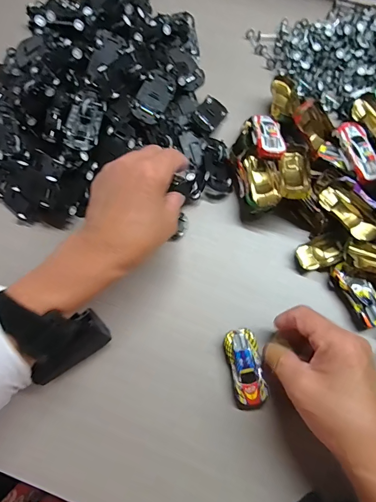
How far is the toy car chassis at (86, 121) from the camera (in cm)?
33.9
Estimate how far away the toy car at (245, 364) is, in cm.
31.2
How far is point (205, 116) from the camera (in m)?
0.387
